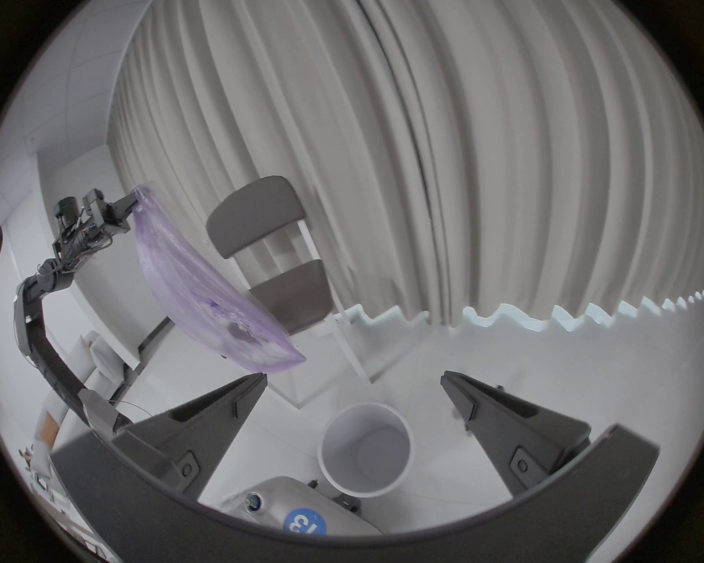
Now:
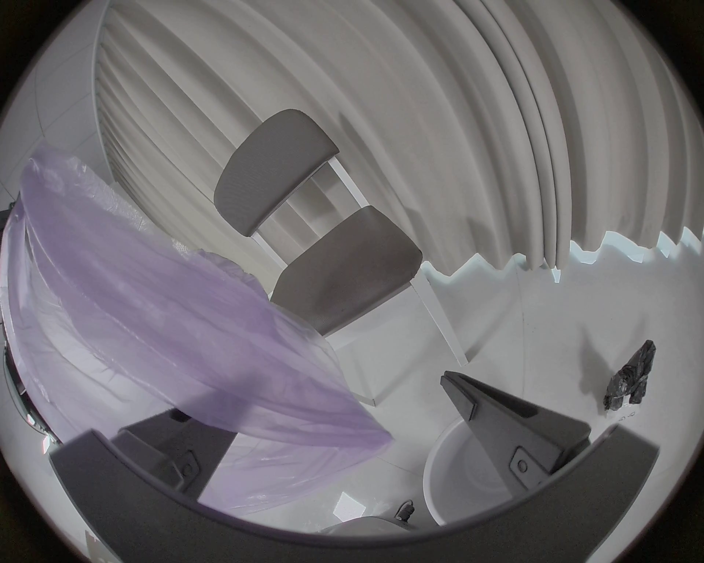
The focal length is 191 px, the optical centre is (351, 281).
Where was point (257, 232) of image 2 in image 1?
[233, 257]
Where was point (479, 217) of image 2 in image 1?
[396, 281]
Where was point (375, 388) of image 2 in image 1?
[301, 395]
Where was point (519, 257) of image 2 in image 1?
[426, 314]
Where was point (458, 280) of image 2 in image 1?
[378, 323]
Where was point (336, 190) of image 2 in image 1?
[298, 240]
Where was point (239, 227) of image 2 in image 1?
[221, 250]
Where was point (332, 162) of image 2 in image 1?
[300, 222]
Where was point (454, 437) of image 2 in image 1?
[343, 423]
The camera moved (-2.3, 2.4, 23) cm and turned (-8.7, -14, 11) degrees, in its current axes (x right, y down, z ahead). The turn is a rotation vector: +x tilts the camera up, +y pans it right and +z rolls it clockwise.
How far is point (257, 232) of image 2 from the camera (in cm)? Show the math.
In image 1: (233, 257)
Lens distortion: too large to triangulate
Depth ≈ 58.5 cm
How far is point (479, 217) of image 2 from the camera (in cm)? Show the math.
In image 1: (396, 281)
Lens distortion: too large to triangulate
Depth ≈ 50.0 cm
